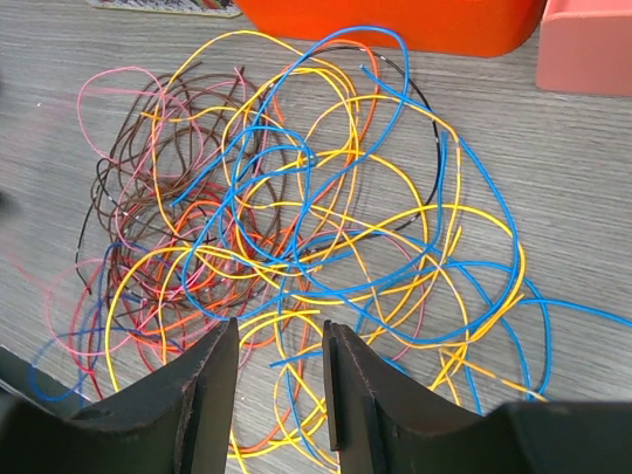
[INFO] TCP lateral offset to the orange tray at (479,28): 0.097m to the right
